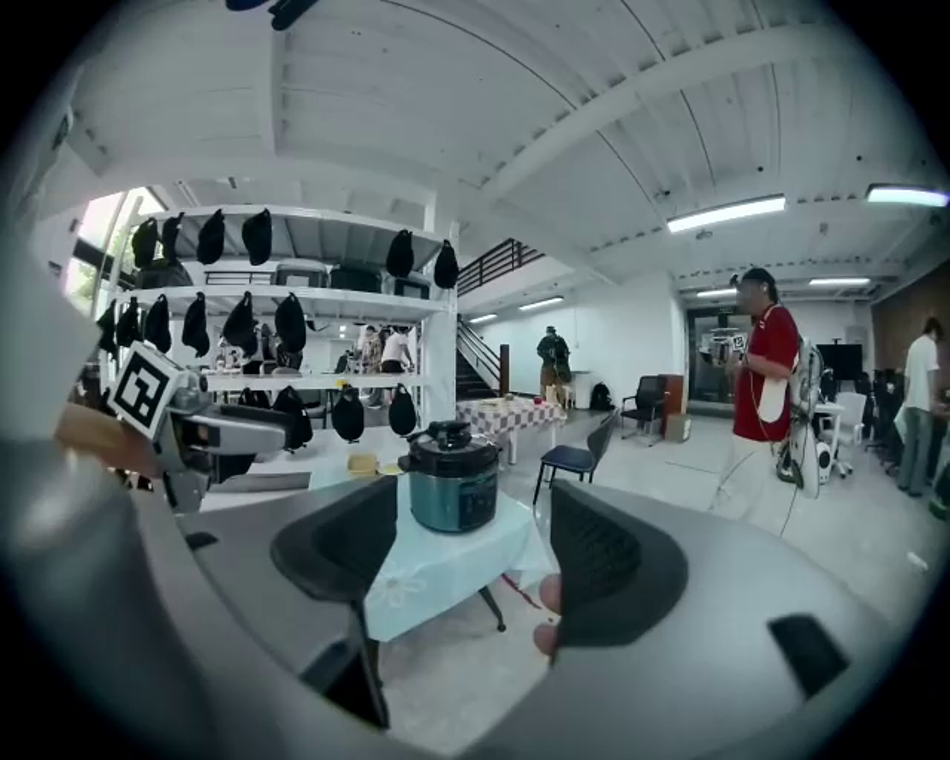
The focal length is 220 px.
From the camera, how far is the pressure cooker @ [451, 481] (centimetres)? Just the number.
48.8
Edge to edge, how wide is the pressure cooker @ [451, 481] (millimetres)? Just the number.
228
